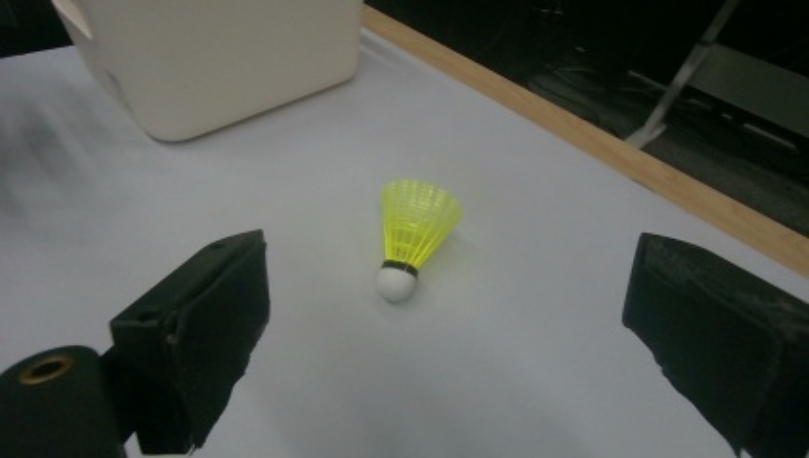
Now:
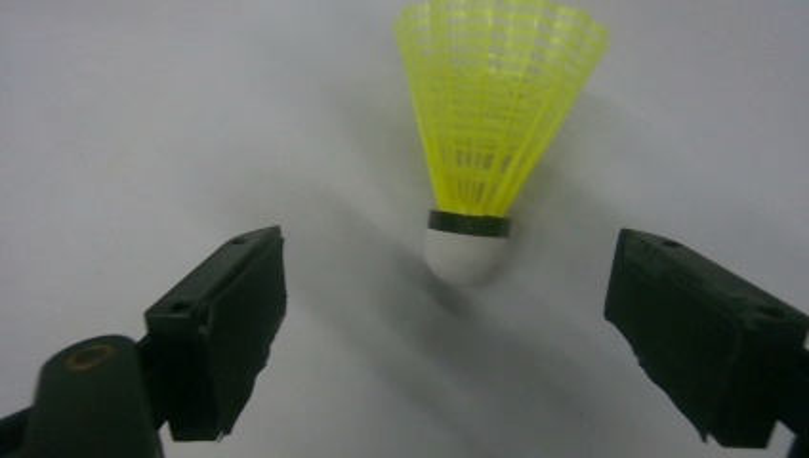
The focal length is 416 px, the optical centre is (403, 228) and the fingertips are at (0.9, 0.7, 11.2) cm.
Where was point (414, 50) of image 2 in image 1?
[387, 196]
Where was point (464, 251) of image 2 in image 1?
[396, 277]
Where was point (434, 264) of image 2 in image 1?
[381, 285]
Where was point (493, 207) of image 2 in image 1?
[411, 261]
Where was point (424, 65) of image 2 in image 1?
[388, 199]
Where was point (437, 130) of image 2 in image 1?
[391, 226]
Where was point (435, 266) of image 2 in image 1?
[381, 286]
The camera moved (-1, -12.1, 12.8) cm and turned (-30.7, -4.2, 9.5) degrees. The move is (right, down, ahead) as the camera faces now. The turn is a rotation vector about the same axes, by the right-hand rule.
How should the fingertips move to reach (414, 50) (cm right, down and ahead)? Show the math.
Same point in image 1: (387, 196)
Lens distortion: small
With the camera's turn undone = (387, 196) rotated by (30.7, 4.2, -9.5) degrees = (390, -62)
Parallax in y = -62 - 50 = -112 px
Pixels from centre = -62 - 228 = -290 px
Depth = (focal length * move down - pixels from centre * move ahead) / parallax = (416 * (-12.1) - (-290) * 12.8) / (-112) = (-5033.6 - (-3712)) / (-112) = -1321.6 / (-112) = 11.8 cm
Right of the camera = (x - centre x) * depth / focal length = (414 - 403) * 11.8 / 416 = 0.3 cm
Down from the camera = (y - centre y) * depth / focal length = (50 - 228) * 11.8 / 416 = -5.0 cm
From the fingertips = (right, down, depth) - fingertips = (0.3, -5.0, 11.8) - (0.9, 0.7, 11.2) = (-0.6, -5.7, 0.6) cm
If I closed now, would that point be between the fingertips? no
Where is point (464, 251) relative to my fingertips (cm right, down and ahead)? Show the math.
Same point in image 1: (396, 277)
Lens distortion: small
With the camera's turn undone = (396, 277) rotated by (30.7, 4.2, -9.5) degrees = (417, 42)
Parallax in y = 42 - 251 = -209 px
Pixels from centre = 42 - 228 = -186 px
Depth = (focal length * move down - pixels from centre * move ahead) / parallax = (416 * (-12.1) - (-186) * 12.8) / (-209) = (-5033.6 - (-2380.8)) / (-209) = -2652.8 / (-209) = 12.7 cm
Right of the camera = (x - centre x) * depth / focal length = (464 - 403) * 12.7 / 416 = 1.9 cm
Down from the camera = (y - centre y) * depth / focal length = (251 - 228) * 12.7 / 416 = 0.7 cm
From the fingertips = (right, down, depth) - fingertips = (1.9, 0.7, 12.7) - (0.9, 0.7, 11.2) = (1.0, 0.0, 1.5) cm
If I closed now, would that point be between the fingertips? maybe
